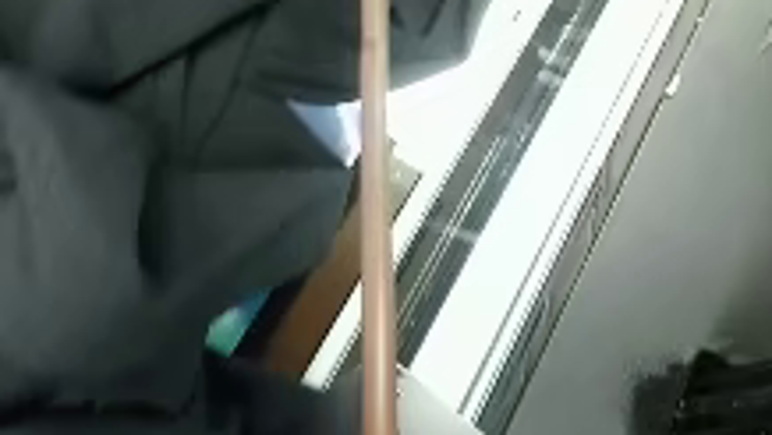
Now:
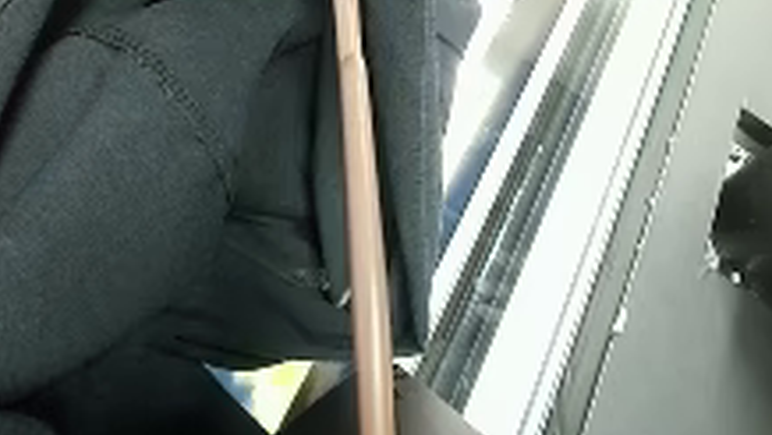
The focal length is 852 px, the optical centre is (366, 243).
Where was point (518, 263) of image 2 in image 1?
[574, 25]
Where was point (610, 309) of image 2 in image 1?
[662, 73]
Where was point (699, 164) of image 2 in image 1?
out of view
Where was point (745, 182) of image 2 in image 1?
out of view
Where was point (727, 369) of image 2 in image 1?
out of view
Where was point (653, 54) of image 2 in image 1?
out of view
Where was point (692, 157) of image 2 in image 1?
out of view
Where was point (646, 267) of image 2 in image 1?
[703, 35]
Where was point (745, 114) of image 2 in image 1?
out of view
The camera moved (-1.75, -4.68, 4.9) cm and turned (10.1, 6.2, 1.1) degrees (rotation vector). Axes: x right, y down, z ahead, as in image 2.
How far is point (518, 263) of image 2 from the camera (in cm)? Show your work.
In image 1: (574, 25)
Lens distortion: small
Without the rotation = (574, 25) rotated by (-10.1, -6.2, -1.1) degrees = (471, 180)
Disparity in y = 180 - 263 = -83 px
Pixels from centre = 180 - 243 = -63 px
Depth = (focal length × move down - pixels from centre × move ahead) / disparity = (852 × (-4.68) - (-63) × 4.9) / (-83) = (-3987.36 - (-308.7)) / (-83) = -3678.66 / (-83) = 44.3 cm
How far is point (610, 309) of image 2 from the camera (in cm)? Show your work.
In image 1: (662, 73)
Lens distortion: small
Without the rotation = (662, 73) rotated by (-10.1, -6.2, -1.1) degrees = (556, 224)
Disparity in y = 224 - 309 = -85 px
Pixels from centre = 224 - 243 = -19 px
Depth = (focal length × move down - pixels from centre × move ahead) / disparity = (852 × (-4.68) - (-19) × 4.9) / (-85) = (-3987.36 - (-93.1)) / (-85) = -3894.26 / (-85) = 45.8 cm
